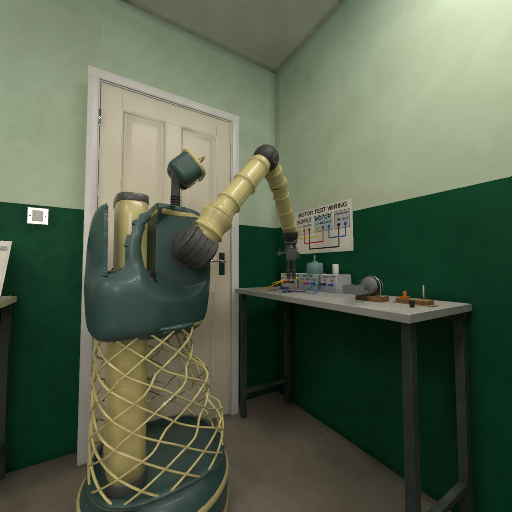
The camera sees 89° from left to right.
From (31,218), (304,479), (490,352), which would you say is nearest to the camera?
(490,352)

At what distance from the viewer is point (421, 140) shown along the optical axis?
46.36 inches

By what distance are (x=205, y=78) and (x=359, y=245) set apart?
62.06 inches

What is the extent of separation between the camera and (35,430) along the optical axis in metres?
1.30

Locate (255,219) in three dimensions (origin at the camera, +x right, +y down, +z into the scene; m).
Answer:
(-0.004, -0.284, 2.027)

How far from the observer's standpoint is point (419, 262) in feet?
3.85

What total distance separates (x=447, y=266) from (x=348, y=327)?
612 mm

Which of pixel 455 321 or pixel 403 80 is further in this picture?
pixel 403 80

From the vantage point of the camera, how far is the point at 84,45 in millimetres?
1475

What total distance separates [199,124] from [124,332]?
1.41m

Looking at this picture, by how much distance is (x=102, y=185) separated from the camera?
1.40 meters

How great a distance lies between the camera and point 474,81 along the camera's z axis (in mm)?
1015

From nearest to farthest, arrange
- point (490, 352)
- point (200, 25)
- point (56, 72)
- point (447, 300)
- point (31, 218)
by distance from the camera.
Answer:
point (490, 352), point (447, 300), point (31, 218), point (56, 72), point (200, 25)

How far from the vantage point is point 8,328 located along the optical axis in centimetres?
123.0

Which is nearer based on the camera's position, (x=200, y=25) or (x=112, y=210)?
(x=112, y=210)

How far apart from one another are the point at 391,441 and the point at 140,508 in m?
1.12

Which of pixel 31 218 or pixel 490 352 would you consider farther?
pixel 31 218

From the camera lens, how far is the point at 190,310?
100.1 cm

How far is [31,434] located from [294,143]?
7.599 feet

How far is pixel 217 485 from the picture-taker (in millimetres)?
979

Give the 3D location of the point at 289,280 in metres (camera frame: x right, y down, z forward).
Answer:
(0.224, 0.164, 1.744)

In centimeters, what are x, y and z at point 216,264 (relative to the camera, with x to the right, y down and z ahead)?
(-26.2, 5.6, 173.0)

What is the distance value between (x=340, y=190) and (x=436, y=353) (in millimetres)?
964
